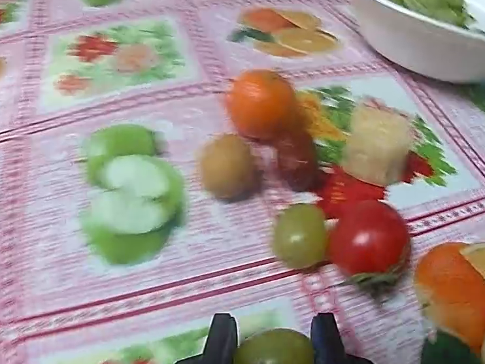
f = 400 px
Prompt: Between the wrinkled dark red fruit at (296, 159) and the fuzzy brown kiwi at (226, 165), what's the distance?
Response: About 1.3 inches

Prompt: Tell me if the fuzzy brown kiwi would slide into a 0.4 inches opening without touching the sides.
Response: No

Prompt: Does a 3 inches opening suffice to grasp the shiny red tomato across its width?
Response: Yes

